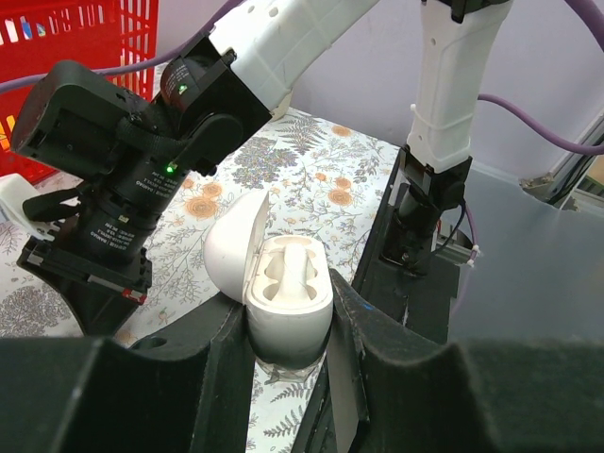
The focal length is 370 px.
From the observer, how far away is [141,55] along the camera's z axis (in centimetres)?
53.9

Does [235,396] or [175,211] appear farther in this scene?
[175,211]

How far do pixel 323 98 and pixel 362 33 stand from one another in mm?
153

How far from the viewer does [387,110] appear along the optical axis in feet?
2.53

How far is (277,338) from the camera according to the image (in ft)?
0.31

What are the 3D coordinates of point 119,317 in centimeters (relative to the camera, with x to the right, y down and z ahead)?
(-16.1, 8.1, 33.9)

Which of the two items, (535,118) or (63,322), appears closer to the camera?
(63,322)

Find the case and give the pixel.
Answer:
[283, 289]

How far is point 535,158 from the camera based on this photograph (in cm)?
72.9

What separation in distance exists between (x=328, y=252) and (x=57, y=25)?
418 mm

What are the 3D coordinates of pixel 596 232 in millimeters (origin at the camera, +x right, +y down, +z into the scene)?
(557, 5, 673)

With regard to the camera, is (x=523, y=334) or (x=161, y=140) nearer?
(x=161, y=140)

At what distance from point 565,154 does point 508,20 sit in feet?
0.90

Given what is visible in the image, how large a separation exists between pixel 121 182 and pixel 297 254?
22.4 centimetres

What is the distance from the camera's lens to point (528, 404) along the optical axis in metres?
0.03

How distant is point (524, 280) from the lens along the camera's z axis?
1.801 feet

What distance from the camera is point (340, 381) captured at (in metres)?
0.08

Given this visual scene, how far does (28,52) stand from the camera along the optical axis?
396 millimetres
